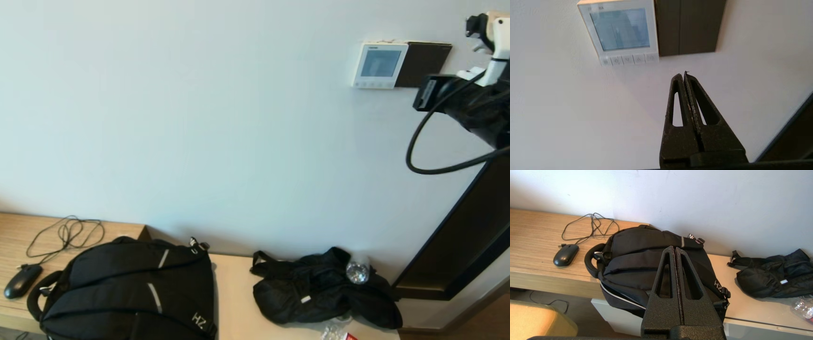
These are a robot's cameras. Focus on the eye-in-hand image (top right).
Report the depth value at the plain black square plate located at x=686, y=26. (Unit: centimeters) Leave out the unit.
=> 19.2
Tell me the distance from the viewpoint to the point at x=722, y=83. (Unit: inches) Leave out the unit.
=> 10.3
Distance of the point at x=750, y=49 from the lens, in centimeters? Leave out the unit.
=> 22.5
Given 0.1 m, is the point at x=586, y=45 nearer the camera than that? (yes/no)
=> No
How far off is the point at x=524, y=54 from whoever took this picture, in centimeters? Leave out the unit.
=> 19.5
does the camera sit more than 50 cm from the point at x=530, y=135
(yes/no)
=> No
